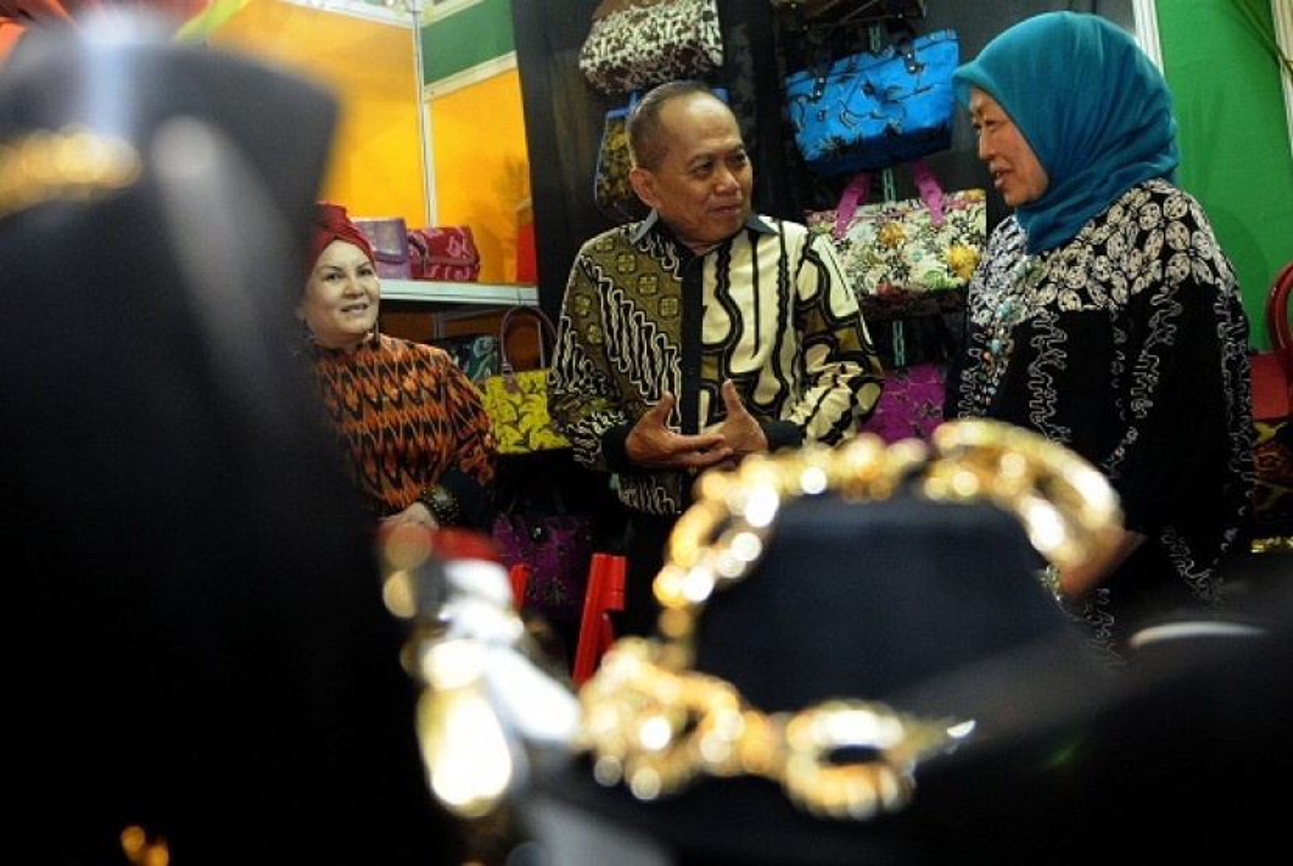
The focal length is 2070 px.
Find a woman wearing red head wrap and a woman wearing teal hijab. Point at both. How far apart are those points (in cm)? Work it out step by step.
Woman wearing red head wrap: pixel (390, 393), depth: about 370.1 cm
Woman wearing teal hijab: pixel (1106, 312), depth: about 301.0 cm
Offset across the image: about 113.4 cm
Depth offset = 370.1 - 301.0 = 69.1 cm
Straight-line distance = sqrt(offset across the image^2 + depth offset^2) = sqrt(113.4^2 + 69.1^2) = 132.8 cm
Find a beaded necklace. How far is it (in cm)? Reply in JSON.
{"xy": [1005, 324], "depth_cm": 312.8}
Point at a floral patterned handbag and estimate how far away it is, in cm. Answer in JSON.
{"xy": [907, 245], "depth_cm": 421.2}
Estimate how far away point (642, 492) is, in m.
3.51
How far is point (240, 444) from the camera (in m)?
1.78
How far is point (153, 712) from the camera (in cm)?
177.5
